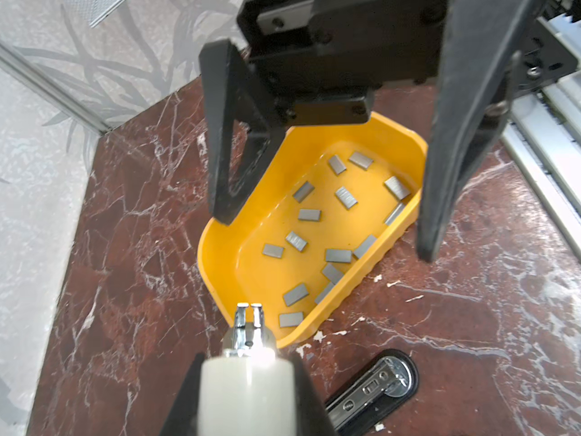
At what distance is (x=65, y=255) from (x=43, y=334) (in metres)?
0.148

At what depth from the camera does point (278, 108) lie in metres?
0.174

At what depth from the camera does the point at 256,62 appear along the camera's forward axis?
0.155 metres

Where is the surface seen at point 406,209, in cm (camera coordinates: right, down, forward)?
(9.6, -0.7, 27.3)

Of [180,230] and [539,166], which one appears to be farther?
[180,230]

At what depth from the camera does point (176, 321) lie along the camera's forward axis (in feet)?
1.323

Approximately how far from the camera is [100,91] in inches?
26.69

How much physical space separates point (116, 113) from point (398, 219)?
30.32 inches

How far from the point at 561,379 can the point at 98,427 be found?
1.612 ft

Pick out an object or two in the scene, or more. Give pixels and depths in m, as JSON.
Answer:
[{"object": "cream stapler", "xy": [245, 400], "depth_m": 0.064}, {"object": "yellow tray", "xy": [220, 255], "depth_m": 0.374}, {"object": "staples", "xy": [346, 198], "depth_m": 0.363}]

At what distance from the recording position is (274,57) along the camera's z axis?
0.492ft

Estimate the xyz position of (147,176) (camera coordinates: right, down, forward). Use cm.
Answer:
(-28.0, -7.5, 55.6)

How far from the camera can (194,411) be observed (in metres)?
0.070

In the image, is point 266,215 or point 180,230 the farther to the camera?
point 180,230

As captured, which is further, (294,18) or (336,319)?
(336,319)

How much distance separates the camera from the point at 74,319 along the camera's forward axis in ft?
1.597

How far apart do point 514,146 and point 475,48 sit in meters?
0.280

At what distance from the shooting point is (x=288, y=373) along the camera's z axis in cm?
7.2
